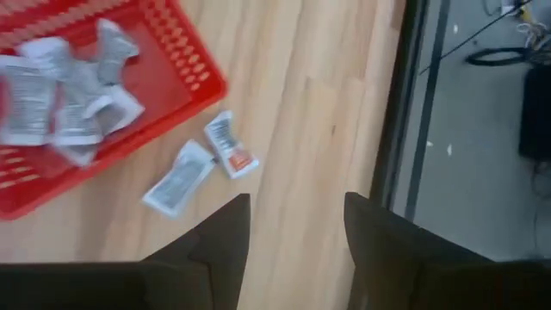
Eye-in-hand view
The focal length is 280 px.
Depth of the surface at <317, 182> from the viewer? Roughly is fine. -> Approximately 290 millimetres.
Camera-to-surface at <46, 73> range? Roughly is fine. -> Approximately 193 millimetres.
The surface at <440, 187> is less than 300 millimetres from camera, true? Reply YES or NO. -> NO.
What distance separates the surface at <388, 44> from the camera? Roughly is fine. -> Approximately 329 millimetres.
Relative to the surface at <46, 106>, how far back does the surface at <349, 132> sit? Roughly is fine. -> Approximately 111 millimetres.
